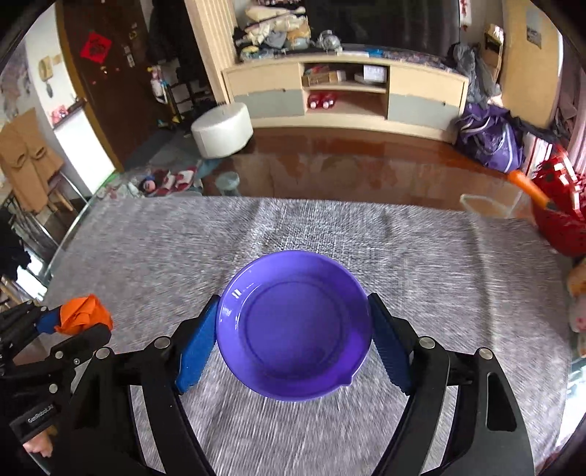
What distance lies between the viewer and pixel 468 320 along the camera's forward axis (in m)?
0.178

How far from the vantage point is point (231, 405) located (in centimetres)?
16.6

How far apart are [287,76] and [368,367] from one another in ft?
4.587

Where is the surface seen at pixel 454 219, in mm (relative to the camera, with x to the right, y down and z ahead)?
(228, -31, 258)

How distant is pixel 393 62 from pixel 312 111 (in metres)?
0.600

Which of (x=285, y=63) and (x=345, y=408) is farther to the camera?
(x=285, y=63)

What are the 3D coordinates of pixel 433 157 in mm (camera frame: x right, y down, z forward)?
(770, -455, 996)

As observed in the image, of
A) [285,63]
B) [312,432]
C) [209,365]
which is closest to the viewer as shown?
[312,432]

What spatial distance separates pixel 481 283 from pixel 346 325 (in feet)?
0.725

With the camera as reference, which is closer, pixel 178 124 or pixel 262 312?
pixel 262 312

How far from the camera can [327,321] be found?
0.360 ft

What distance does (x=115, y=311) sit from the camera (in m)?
0.239

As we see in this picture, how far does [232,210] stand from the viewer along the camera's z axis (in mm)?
324

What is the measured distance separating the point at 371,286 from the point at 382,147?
3.578 feet

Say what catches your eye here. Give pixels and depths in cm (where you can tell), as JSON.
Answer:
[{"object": "clear container", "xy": [483, 205]}, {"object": "purple bowl", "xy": [293, 325], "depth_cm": 11.1}, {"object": "glass table", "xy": [330, 175]}]

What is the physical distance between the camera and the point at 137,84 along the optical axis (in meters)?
1.382

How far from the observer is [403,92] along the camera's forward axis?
941 mm

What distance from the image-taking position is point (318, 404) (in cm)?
16.1
